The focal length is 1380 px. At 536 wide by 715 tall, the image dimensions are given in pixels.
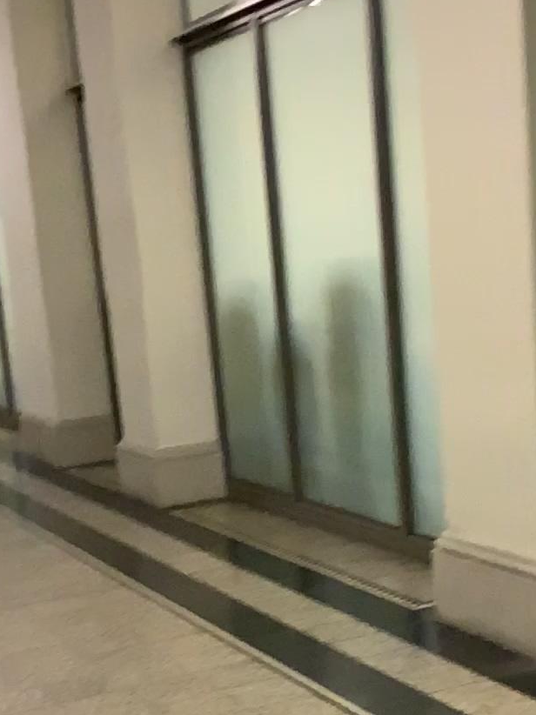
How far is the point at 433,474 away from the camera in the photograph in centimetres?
459

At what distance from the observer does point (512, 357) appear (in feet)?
12.7

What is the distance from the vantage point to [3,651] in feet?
14.2

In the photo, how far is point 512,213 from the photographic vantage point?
3823 mm

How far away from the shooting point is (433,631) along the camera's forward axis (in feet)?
13.7
